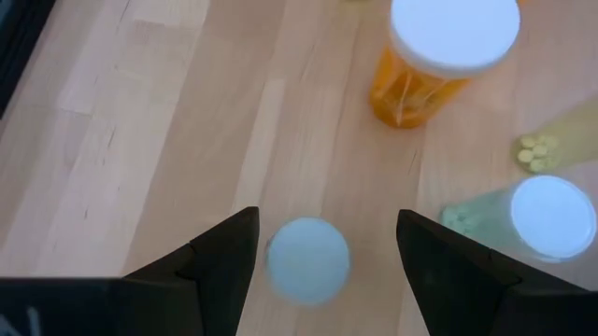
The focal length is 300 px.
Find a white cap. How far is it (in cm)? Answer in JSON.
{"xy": [453, 35], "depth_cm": 10.4}
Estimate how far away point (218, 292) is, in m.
0.07
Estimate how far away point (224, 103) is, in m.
0.17
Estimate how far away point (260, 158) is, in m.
0.16
